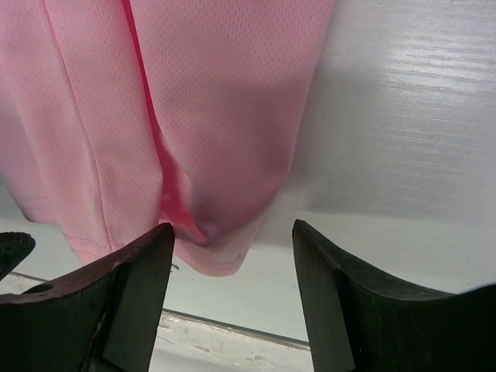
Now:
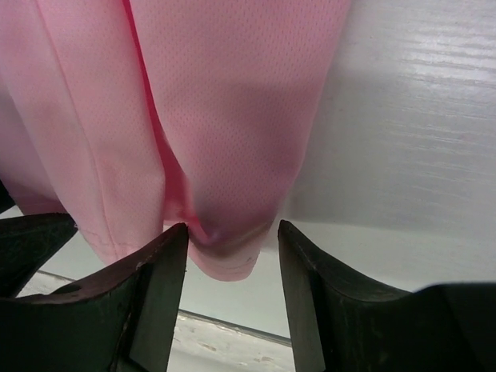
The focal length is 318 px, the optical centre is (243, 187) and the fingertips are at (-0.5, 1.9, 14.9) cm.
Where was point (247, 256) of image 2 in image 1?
[237, 253]
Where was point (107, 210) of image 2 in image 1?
[106, 210]
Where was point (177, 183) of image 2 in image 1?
[173, 182]
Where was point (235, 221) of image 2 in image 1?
[228, 218]
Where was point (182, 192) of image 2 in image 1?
[178, 191]
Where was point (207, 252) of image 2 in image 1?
[200, 249]
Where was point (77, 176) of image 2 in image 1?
[73, 180]
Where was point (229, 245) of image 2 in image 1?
[221, 242]
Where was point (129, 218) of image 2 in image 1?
[124, 218]
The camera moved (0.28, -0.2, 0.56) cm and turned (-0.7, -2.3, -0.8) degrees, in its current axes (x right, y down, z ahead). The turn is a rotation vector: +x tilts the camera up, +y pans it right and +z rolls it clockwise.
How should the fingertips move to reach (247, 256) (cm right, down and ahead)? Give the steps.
In image 1: (237, 253)
Lens distortion: small
Corrected for the turn = (237, 253) rotated by (0.7, 2.3, 0.8) degrees = (249, 249)
Disparity in y = 249 - 256 = -7 px, too small to triangulate
Estimated depth ~ 15.4 cm
Right of the camera = (x - centre x) * depth / focal length = (247 - 243) * 15.4 / 318 = 0.2 cm
Down from the camera = (y - centre y) * depth / focal length = (256 - 187) * 15.4 / 318 = 3.3 cm
Offset = (right, down, depth) - fingertips = (0.2, 3.3, 15.4) - (-0.5, 1.9, 14.9) = (0.7, 1.4, 0.5) cm
Would closing now pinch that exact spot? maybe
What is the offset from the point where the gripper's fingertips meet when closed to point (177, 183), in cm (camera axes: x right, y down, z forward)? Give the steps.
In image 1: (173, 182)
Lens distortion: small
Corrected for the turn = (173, 182) rotated by (0.7, 2.3, 0.8) degrees = (186, 177)
Disparity in x = 186 - 177 = 9 px, too small to triangulate
Estimated depth ~ 13.3 cm
Right of the camera = (x - centre x) * depth / focal length = (177 - 243) * 13.3 / 318 = -2.8 cm
Down from the camera = (y - centre y) * depth / focal length = (183 - 187) * 13.3 / 318 = -0.2 cm
Offset = (right, down, depth) - fingertips = (-2.8, -0.2, 13.3) - (-0.5, 1.9, 14.9) = (-2.3, -2.1, -1.6) cm
Would closing now pinch that exact spot? no
